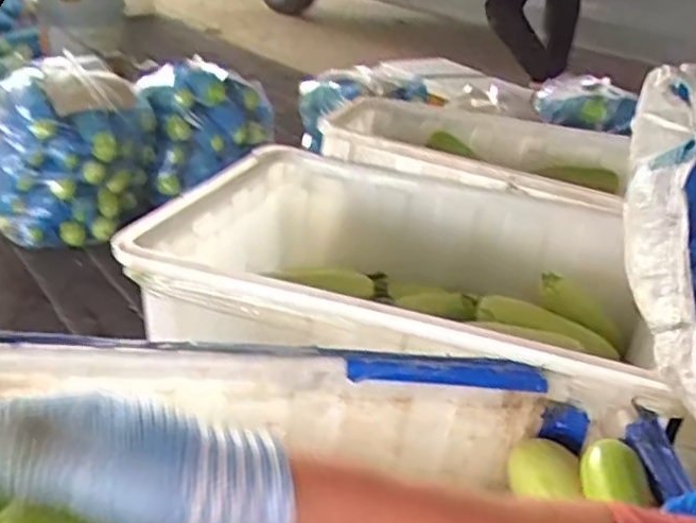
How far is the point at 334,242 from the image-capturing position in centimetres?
121.0

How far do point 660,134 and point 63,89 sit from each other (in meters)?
1.189

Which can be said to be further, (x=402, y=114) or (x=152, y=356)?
(x=402, y=114)

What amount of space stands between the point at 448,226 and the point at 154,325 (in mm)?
514

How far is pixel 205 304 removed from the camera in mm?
826

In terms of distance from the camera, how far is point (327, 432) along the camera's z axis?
0.690 metres

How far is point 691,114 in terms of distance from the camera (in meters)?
0.680

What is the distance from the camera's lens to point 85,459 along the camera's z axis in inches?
8.49

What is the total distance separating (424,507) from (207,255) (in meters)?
0.742

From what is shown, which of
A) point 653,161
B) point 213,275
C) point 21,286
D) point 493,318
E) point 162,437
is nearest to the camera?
point 162,437

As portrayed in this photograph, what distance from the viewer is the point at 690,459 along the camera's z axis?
0.684 meters

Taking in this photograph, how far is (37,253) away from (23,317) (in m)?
0.223

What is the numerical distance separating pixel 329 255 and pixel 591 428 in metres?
0.645

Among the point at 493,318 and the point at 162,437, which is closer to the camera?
the point at 162,437

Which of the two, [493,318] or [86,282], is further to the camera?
[86,282]

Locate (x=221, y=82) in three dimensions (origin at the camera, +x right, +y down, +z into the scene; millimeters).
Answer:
(-283, -401, 1563)

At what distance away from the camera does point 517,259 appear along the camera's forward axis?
1.165 meters

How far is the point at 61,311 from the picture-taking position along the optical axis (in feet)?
4.217

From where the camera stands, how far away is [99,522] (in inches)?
8.41

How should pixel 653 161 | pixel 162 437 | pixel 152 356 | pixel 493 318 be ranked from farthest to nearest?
pixel 493 318, pixel 653 161, pixel 152 356, pixel 162 437

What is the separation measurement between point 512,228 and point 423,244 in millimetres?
152

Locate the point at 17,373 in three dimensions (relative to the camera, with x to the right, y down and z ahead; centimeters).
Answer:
(-29.9, 10.2, 63.0)

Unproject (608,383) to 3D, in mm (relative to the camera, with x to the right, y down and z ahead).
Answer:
(253, 119, 679)
